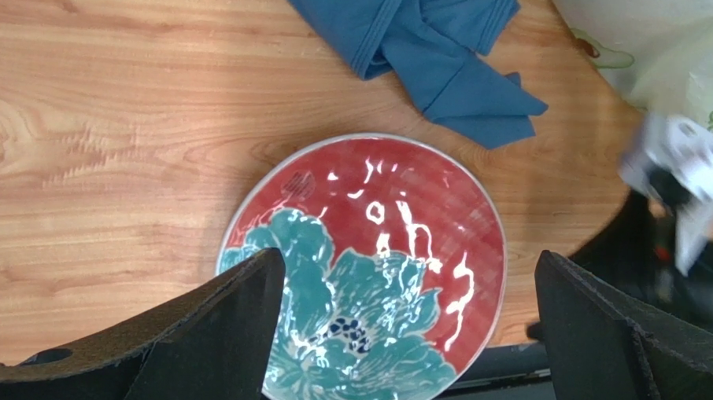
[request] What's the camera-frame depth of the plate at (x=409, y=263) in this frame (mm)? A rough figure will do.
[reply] ~395mm.
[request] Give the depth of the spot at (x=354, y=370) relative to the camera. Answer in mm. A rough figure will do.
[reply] ~394mm.
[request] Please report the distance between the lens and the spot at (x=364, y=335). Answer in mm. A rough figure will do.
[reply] ~395mm.
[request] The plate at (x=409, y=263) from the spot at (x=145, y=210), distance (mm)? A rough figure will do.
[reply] ~190mm.
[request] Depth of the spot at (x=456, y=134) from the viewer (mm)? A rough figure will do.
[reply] ~399mm.
